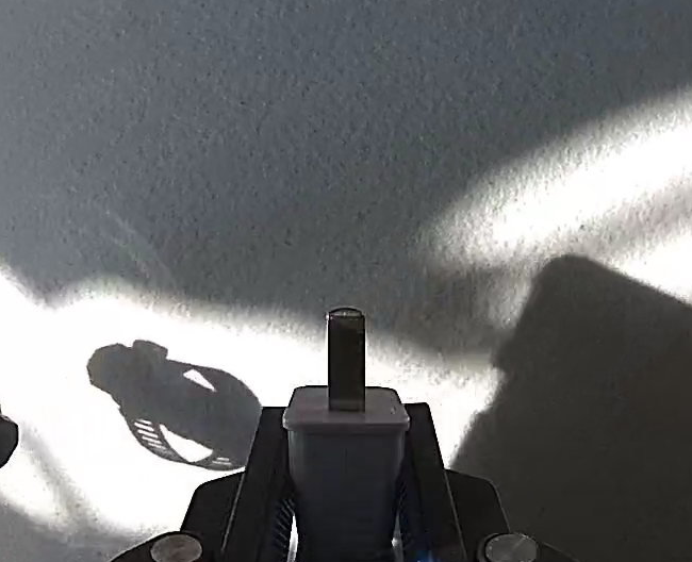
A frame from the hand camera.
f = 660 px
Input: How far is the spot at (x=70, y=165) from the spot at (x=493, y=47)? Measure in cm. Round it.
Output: Around 14 centimeters.
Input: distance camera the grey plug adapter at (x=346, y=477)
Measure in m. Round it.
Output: Around 0.10 meters.
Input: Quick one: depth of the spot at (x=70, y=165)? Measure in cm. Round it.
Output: Around 21 centimeters.
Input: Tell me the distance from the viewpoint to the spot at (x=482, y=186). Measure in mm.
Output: Around 184 millimeters.
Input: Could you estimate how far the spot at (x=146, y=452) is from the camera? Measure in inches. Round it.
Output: Around 8 inches.
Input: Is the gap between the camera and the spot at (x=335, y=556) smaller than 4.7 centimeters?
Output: No.
